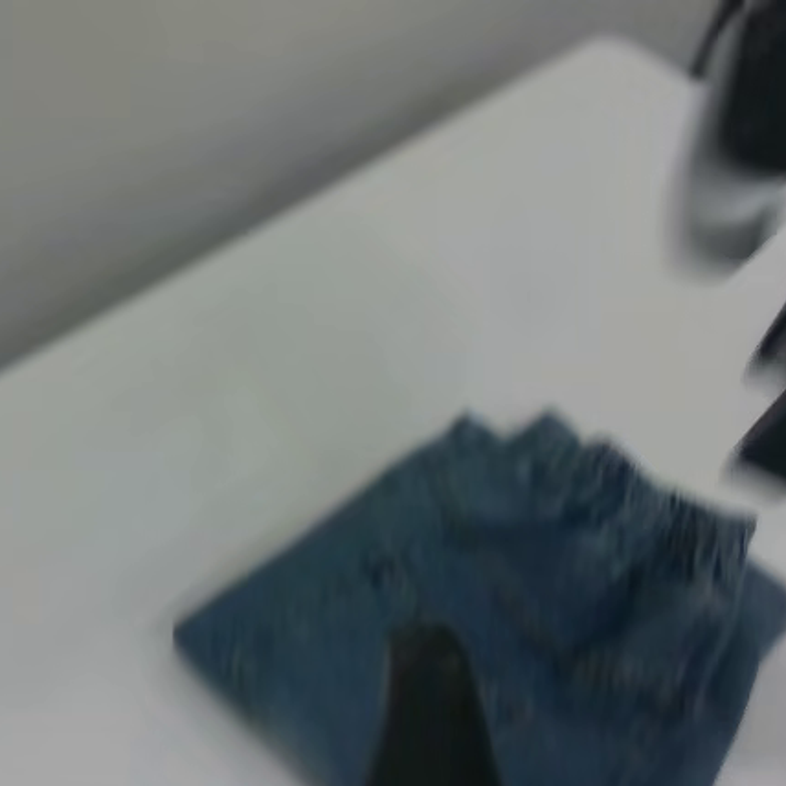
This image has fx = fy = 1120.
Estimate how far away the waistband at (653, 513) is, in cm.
60.0
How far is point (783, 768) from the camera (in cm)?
60.0
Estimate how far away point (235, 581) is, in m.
0.606
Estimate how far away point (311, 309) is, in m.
0.778
